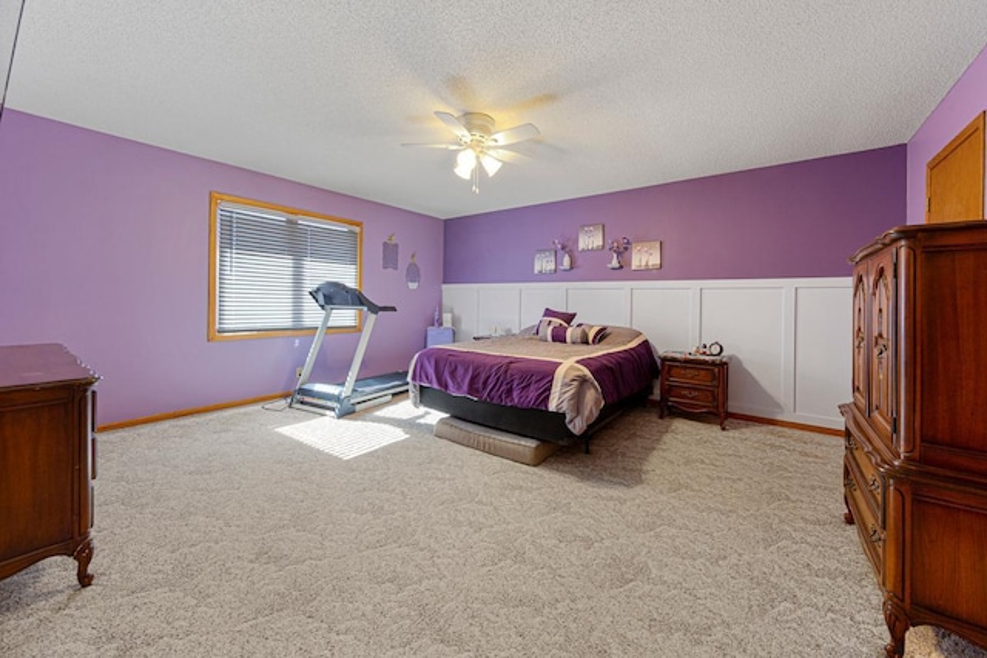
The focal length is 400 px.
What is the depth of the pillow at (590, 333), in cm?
432.0
